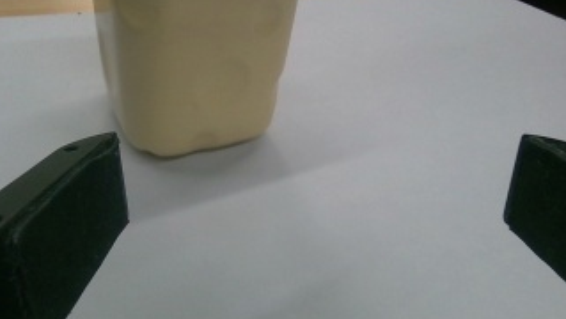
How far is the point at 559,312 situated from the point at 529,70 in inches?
11.04

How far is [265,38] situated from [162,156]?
0.271 ft

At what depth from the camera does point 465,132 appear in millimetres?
271

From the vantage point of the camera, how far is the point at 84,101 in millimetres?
224

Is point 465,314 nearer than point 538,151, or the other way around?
point 538,151

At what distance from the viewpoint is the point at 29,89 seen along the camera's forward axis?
0.224m

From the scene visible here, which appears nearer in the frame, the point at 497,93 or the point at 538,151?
the point at 538,151

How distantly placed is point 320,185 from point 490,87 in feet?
0.709

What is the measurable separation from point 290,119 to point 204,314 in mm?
135

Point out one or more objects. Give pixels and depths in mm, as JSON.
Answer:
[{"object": "cup", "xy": [196, 36], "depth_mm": 155}]

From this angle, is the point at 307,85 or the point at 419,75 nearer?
the point at 307,85

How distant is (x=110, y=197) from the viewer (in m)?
0.086

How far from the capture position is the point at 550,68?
0.388m

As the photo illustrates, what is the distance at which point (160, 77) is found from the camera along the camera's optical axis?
0.162m

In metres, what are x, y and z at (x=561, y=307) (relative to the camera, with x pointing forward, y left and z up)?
(0.176, -0.123, -0.066)

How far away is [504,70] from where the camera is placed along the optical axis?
365mm

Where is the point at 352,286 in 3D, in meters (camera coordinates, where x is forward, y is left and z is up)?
(0.165, -0.029, -0.053)

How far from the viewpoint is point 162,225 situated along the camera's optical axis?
0.556 feet
